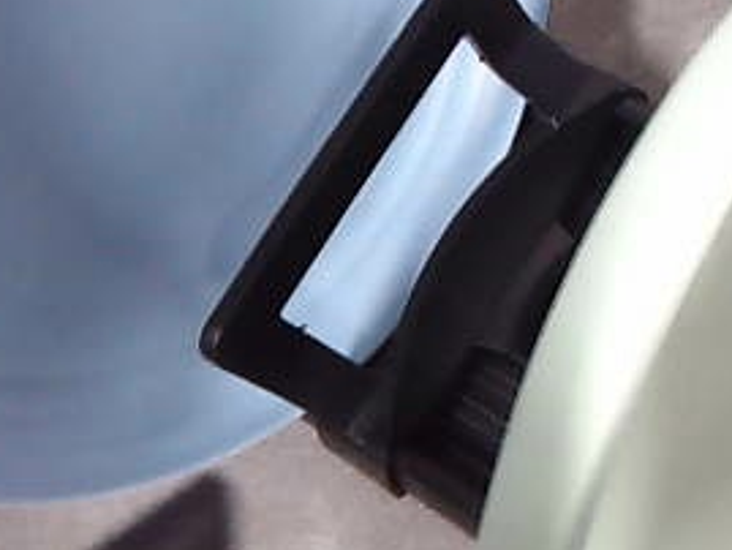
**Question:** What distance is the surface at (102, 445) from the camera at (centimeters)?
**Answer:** Maybe 27.8 centimeters.

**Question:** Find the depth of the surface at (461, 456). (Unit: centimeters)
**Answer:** Maybe 29.4 centimeters.

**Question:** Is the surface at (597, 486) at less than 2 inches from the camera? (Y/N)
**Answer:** N

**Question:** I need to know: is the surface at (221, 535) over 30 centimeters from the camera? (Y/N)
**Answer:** N

